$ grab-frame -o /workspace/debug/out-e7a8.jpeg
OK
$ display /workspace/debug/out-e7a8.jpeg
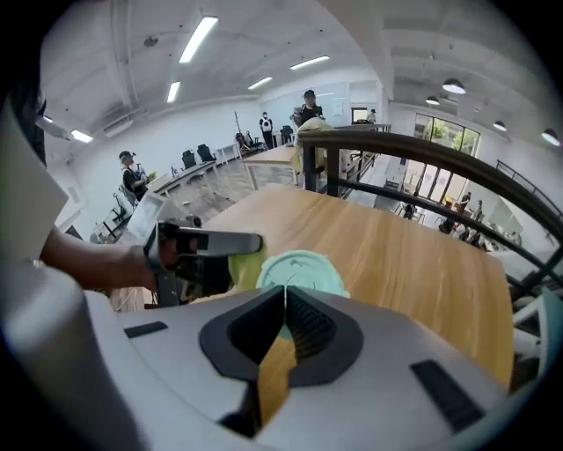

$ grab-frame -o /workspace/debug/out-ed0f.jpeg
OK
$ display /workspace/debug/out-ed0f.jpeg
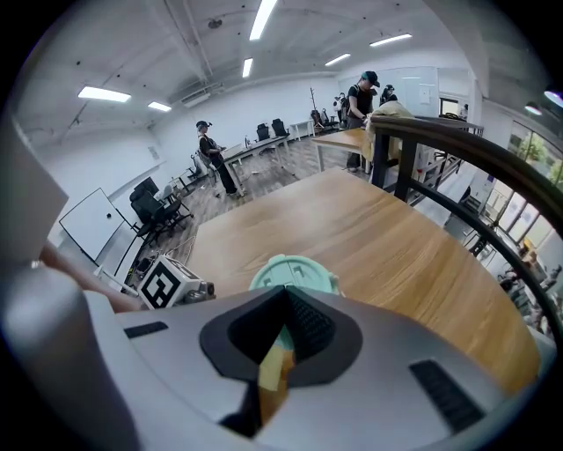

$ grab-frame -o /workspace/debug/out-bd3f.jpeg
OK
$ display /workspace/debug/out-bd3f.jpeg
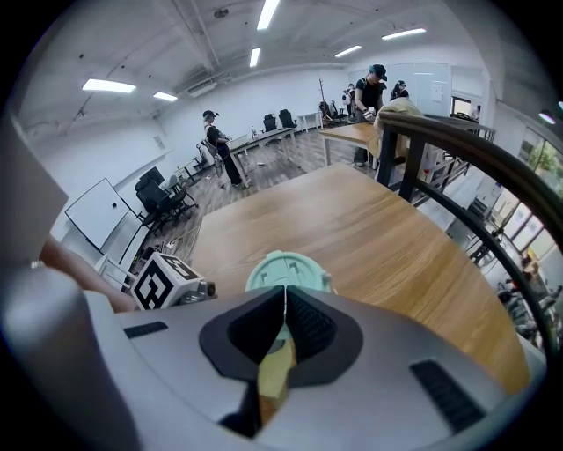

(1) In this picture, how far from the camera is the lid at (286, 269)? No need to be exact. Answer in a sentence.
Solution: The depth of the lid at (286, 269) is 148 millimeters.
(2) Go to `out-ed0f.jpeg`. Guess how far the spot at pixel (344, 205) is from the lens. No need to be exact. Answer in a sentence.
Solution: The distance from the camera to the spot at pixel (344, 205) comes out to 442 millimeters.
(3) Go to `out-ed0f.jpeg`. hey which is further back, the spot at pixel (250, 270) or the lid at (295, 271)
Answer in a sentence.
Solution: Depth comparison of the spot at pixel (250, 270) and the lid at (295, 271): the farther is the spot at pixel (250, 270).
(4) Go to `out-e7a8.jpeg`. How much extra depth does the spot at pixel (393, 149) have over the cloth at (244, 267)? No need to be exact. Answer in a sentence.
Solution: Behind the cloth at (244, 267), at a greater camera distance, sits the spot at pixel (393, 149), by 218 millimeters.
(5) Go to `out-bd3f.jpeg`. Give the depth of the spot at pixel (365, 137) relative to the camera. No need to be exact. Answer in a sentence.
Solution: The range from the camera to the spot at pixel (365, 137) is 895 millimeters.
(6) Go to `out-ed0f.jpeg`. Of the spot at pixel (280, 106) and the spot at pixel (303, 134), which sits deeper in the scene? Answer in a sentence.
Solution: Between the spot at pixel (280, 106) and the spot at pixel (303, 134), the more distant from the lens is the spot at pixel (303, 134).
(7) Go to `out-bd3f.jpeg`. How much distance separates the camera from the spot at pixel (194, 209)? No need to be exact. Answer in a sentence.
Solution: The estimated depth of the spot at pixel (194, 209) from the camera is 2627 millimeters.
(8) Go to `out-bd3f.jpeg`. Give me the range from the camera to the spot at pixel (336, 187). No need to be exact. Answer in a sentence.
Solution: The image puts the spot at pixel (336, 187) at a depth of 510 millimeters.
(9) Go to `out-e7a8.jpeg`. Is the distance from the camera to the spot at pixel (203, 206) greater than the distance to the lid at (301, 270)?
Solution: Yes
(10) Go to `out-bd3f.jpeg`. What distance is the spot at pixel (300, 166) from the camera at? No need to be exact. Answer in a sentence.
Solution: From the lens, the spot at pixel (300, 166) is about 2527 millimeters away.
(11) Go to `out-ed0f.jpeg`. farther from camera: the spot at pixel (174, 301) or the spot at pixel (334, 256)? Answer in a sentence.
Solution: Of the spot at pixel (174, 301) and the spot at pixel (334, 256), the more distant from the viewpoint is the spot at pixel (334, 256).
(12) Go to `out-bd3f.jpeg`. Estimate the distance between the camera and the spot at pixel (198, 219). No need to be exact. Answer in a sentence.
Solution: The scene depth at the spot at pixel (198, 219) is 2227 millimeters.
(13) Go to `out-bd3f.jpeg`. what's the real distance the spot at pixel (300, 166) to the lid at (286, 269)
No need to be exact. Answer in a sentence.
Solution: Between the spot at pixel (300, 166) and the lid at (286, 269), the distance is 2656 millimeters.
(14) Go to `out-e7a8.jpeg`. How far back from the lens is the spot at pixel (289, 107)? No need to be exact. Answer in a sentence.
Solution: The distance from the camera to the spot at pixel (289, 107) comes out to 3970 millimeters.
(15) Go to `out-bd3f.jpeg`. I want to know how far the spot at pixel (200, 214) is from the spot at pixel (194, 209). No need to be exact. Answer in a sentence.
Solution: The estimated distance from the spot at pixel (194, 209) to the spot at pixel (200, 214) is 474 millimeters.
